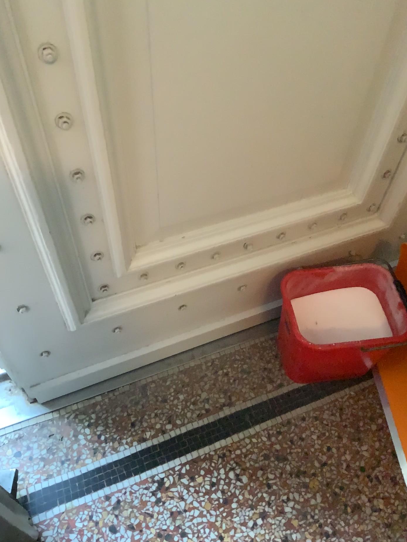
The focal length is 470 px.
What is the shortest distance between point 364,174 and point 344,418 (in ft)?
2.11

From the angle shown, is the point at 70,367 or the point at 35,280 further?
the point at 70,367

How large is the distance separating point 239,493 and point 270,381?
0.31 meters

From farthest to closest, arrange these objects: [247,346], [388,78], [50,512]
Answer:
[247,346]
[50,512]
[388,78]

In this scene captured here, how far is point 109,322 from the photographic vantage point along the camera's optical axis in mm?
1131

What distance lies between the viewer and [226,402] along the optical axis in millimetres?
1274

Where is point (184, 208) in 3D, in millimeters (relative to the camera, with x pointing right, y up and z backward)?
(-39, 129, -957)

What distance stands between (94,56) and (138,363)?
874 mm

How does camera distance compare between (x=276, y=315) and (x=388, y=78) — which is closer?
(x=388, y=78)

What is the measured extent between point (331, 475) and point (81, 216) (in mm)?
874

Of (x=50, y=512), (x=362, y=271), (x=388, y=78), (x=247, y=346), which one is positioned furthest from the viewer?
(x=247, y=346)

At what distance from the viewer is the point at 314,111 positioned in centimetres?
89

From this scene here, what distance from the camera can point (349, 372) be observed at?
1264 millimetres

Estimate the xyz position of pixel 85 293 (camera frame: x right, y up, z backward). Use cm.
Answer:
(-25, -5, -101)

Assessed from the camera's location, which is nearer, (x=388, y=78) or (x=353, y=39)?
(x=353, y=39)

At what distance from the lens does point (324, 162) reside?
1.02 m

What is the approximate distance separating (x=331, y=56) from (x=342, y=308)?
0.70m

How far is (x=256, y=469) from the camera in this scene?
1171 mm

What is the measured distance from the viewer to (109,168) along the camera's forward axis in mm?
778

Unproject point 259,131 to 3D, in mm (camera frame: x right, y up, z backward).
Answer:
(104, 261, -870)

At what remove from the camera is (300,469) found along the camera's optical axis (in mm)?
1173

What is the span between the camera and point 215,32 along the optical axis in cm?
69

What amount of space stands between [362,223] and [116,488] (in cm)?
91
